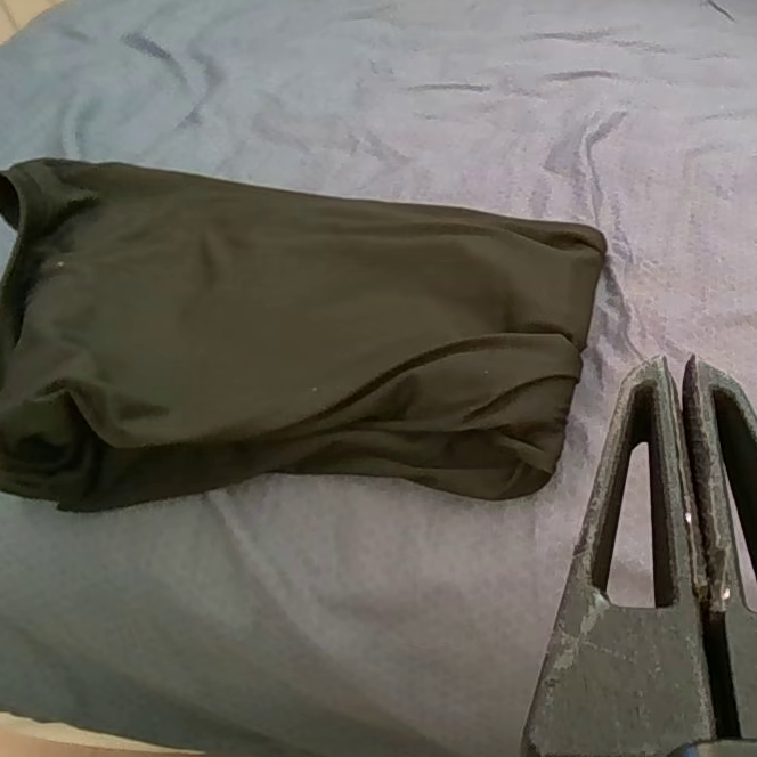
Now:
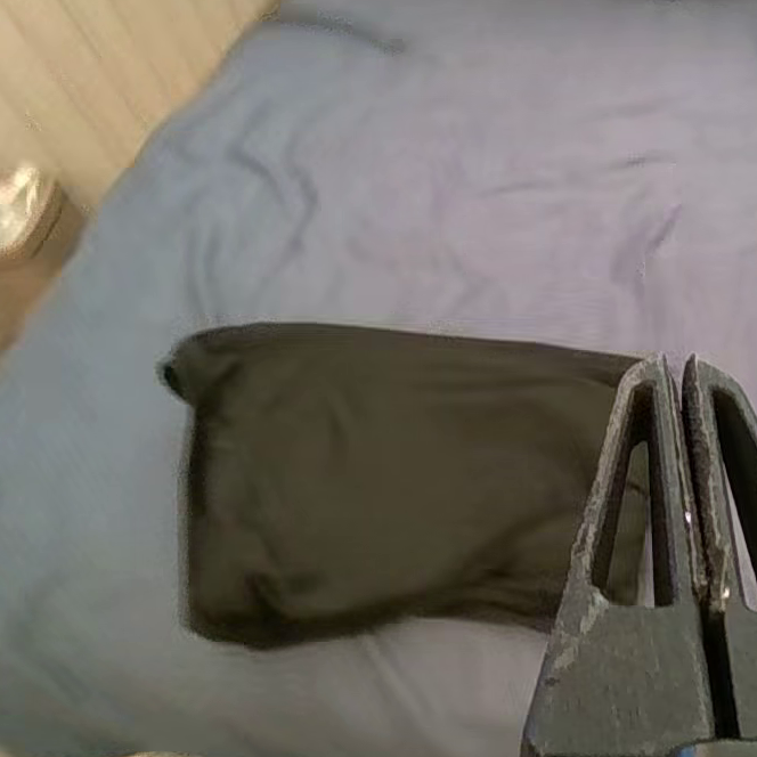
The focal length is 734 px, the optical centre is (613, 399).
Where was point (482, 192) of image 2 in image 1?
[410, 89]
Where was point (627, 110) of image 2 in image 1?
[571, 36]
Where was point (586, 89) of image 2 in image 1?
[529, 17]
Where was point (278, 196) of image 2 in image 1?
[179, 76]
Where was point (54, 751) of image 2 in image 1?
out of view
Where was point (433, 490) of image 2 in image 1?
[319, 328]
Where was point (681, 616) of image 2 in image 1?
on the gripper
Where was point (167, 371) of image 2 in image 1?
out of view
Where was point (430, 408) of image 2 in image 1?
[326, 252]
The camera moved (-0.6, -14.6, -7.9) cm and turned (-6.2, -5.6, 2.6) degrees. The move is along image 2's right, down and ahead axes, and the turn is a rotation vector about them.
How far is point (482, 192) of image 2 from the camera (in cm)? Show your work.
Match in image 1: (410, 89)
Lens distortion: small
With the camera's turn undone = (410, 89) rotated by (6.2, 5.6, -2.6) degrees = (461, 8)
Parallax in y = 8 − 192 = -184 px
Pixels from centre = 8 − 399 = -391 px
Depth = (focal length × move down − pixels from centre × move ahead) / parallax = (734 × (-14.6) − (-391) × (-7.9)) / (-184) = (-10716.4 − 3088.9) / (-184) = -13805.3 / (-184) = 75.0 cm
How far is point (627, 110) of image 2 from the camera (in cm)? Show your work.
Match in image 1: (571, 36)
Lens distortion: small
With the camera's turn undone = (571, 36) rotated by (6.2, 5.6, -2.6) degrees = (623, -67)
Parallax in y = -67 − 110 = -177 px
Pixels from centre = -67 − 399 = -466 px
Depth = (focal length × move down − pixels from centre × move ahead) / parallax = (734 × (-14.6) − (-466) × (-7.9)) / (-177) = (-10716.4 − 3681.4) / (-177) = -14397.8 / (-177) = 81.3 cm
